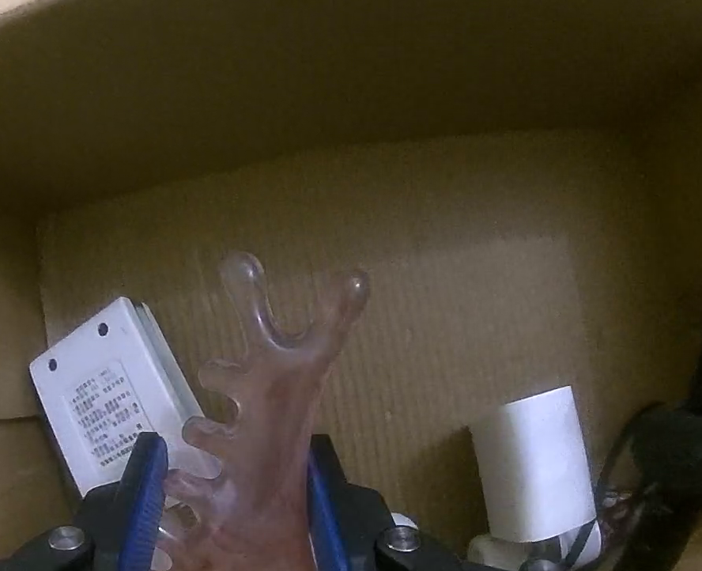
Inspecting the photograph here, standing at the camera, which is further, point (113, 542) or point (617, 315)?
point (617, 315)

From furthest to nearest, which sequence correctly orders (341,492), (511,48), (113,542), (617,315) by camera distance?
(617,315)
(511,48)
(341,492)
(113,542)

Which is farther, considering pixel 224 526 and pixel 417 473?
pixel 417 473

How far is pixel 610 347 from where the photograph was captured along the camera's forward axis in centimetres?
17.9

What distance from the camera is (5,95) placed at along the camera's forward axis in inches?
3.49

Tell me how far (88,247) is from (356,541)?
142mm

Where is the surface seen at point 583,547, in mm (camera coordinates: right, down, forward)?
(88, 88, 141)

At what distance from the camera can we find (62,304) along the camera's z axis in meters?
0.16

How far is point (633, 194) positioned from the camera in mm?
193

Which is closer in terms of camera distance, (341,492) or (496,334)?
(341,492)

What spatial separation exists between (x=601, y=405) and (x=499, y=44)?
0.14 metres

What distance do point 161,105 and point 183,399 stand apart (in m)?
0.08

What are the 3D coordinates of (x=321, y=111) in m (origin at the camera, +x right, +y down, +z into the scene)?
(-0.007, -0.054, 0.145)

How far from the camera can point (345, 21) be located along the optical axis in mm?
105

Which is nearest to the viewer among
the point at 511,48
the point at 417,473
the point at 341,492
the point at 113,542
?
the point at 113,542

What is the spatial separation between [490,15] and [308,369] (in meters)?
0.10

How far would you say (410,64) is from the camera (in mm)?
129

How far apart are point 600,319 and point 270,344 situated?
0.466ft

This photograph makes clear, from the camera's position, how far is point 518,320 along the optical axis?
176 millimetres

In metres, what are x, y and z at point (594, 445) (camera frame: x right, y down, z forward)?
(0.100, 0.059, 0.170)

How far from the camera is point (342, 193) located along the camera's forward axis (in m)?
0.18

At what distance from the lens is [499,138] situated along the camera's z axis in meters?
0.19

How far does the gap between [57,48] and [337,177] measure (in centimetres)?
11.0
